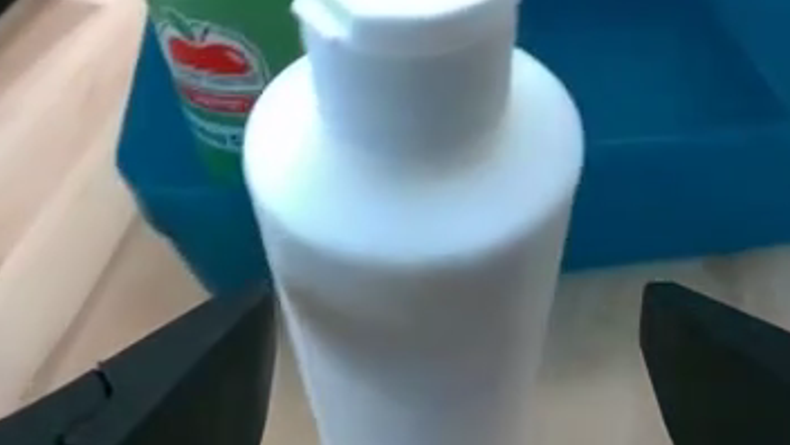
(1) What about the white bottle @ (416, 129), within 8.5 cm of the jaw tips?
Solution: Yes
